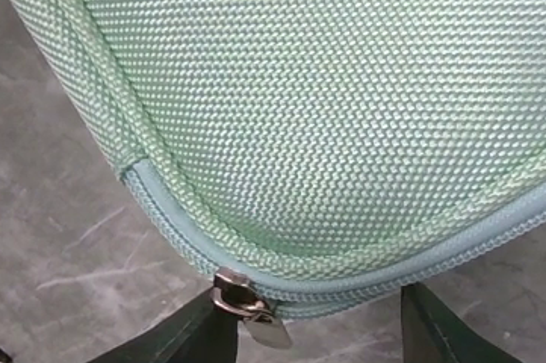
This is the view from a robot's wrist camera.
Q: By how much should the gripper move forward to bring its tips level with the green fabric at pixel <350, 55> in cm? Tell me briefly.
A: Estimated 1.4 cm.
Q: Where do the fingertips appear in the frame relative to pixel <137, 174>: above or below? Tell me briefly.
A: In the frame, the fingertips are below pixel <137, 174>.
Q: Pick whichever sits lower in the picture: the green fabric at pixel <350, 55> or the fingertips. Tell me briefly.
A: In the picture, the fingertips appear lower than the green fabric at pixel <350, 55>.
